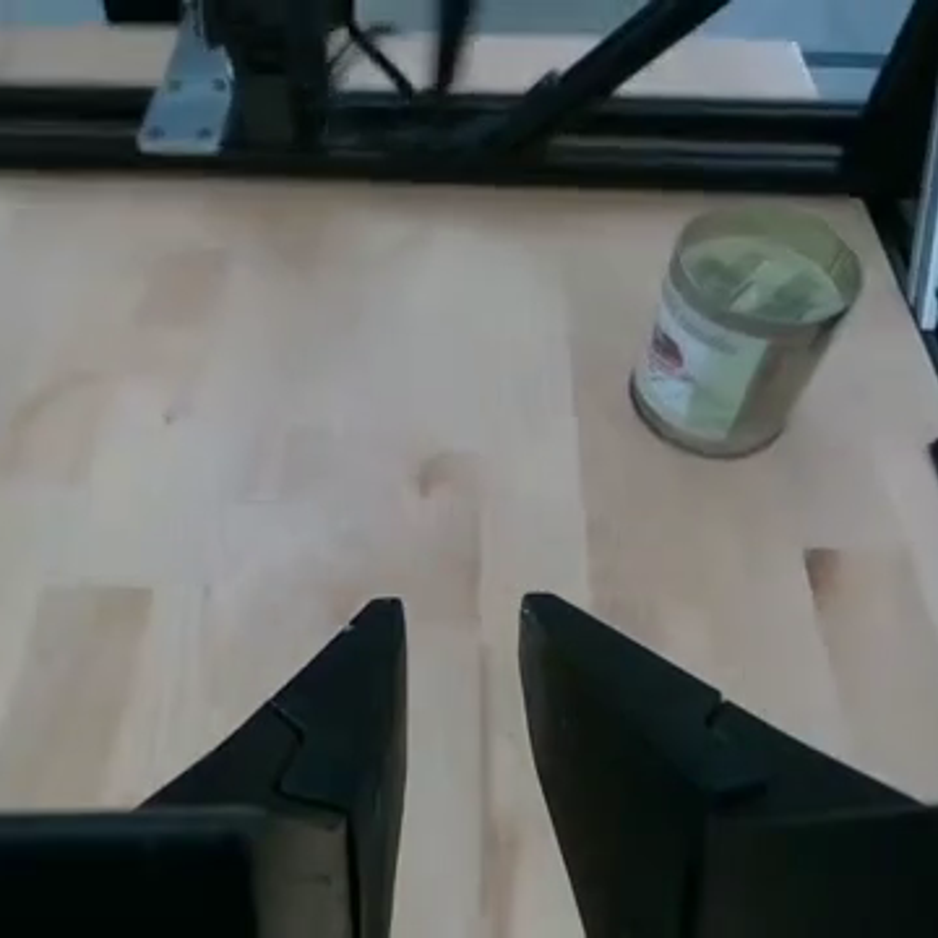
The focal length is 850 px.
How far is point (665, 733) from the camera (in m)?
0.068
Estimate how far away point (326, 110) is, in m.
0.520
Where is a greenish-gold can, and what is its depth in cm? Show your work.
Location: (762, 287)
Endpoints: (680, 443), (796, 210)
Size in pixels = sqrt((796 - 680)**2 + (443 - 210)**2) = 260 px
Actual size ~ 11.4 cm
Distance from the camera = focal length * actual size / size in pixels = 850 * 11.4 / 260 = 37.3 cm
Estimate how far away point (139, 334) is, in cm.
44.9
